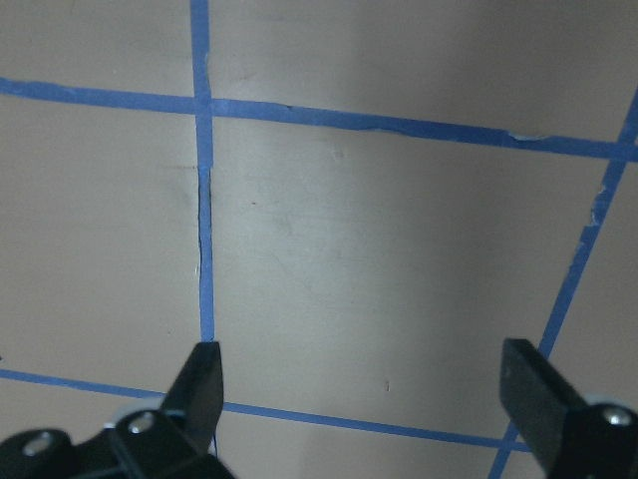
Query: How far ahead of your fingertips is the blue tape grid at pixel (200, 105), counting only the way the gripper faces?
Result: The blue tape grid at pixel (200, 105) is 13.1 cm ahead.
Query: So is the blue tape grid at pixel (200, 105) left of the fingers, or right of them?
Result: Left!
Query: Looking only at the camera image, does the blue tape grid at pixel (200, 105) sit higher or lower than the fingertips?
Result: In the camera image, the blue tape grid at pixel (200, 105) appears higher than the fingertips.
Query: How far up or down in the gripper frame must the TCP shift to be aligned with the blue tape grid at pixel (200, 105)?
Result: It's 9.0 cm up.
